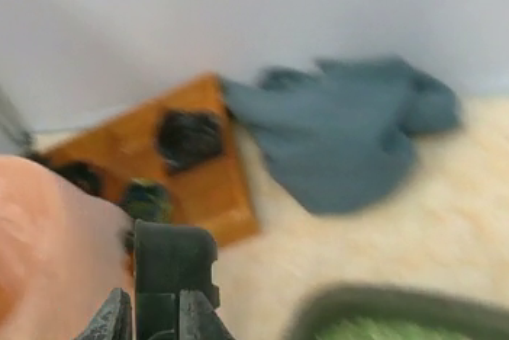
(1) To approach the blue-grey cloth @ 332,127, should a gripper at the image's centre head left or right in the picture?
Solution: right
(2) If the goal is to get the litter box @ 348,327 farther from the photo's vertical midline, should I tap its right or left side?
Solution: left
